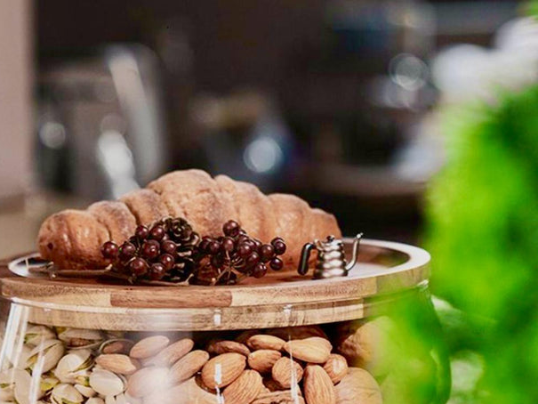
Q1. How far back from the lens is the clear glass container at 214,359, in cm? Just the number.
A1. 76.8

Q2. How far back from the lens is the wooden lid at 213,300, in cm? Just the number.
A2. 76.4

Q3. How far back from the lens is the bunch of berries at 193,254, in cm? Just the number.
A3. 80.1

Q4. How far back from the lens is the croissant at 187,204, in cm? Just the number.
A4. 84.2

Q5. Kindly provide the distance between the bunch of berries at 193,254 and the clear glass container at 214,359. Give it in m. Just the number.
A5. 0.056

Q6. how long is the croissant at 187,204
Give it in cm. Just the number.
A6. 13.4

